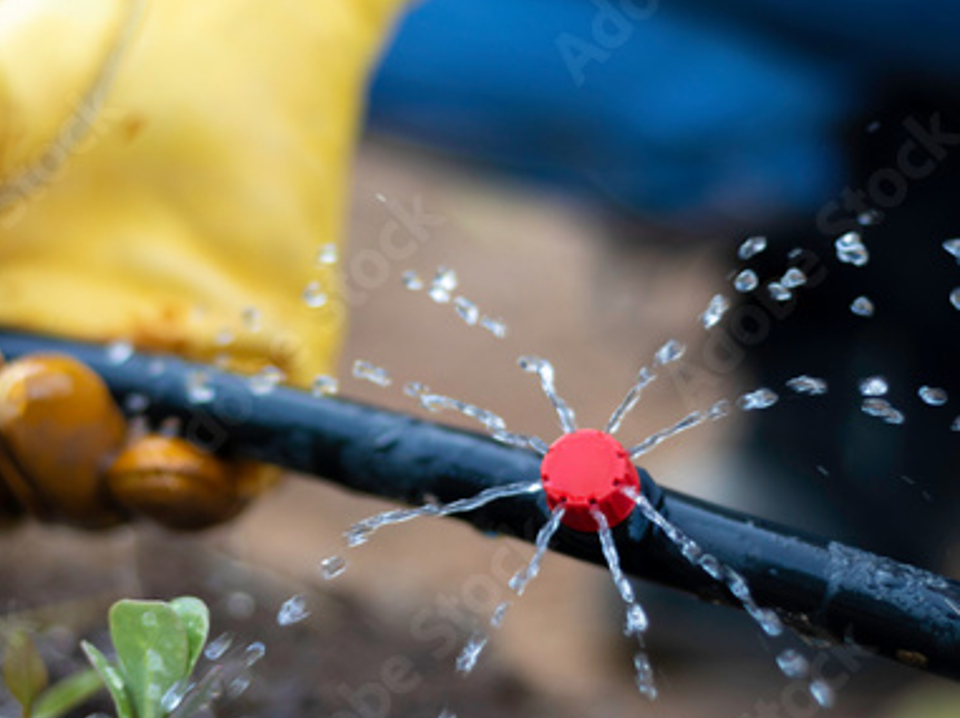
Q1. I want to know how far the green leaf at (x=149, y=658) is from the camera. Round it.
A1. The green leaf at (x=149, y=658) sits 0.35 m from the camera.

Q2. Which is farther from the spot the photo was taken from, the point at (x=86, y=434) or the red nozzle?
A2. Looking at the point at (x=86, y=434) and the red nozzle, the one further back is the point at (x=86, y=434).

Q3. How far into the scene is the point at (x=956, y=605), counting from the camera? Round it.
A3. From where the picture was taken, the point at (x=956, y=605) is about 0.35 m away.

Q4. Can you see whether the point at (x=215, y=404) or the point at (x=925, y=623) is farther from the camera?
A4. Out of the point at (x=215, y=404) and the point at (x=925, y=623), the one further from the camera is the point at (x=215, y=404).

Q5. Judging from the image, how far is the point at (x=86, y=434) from the green leaf at (x=149, y=658)? Round it.
A5. As the crow flies, the point at (x=86, y=434) to the green leaf at (x=149, y=658) is 0.13 m.

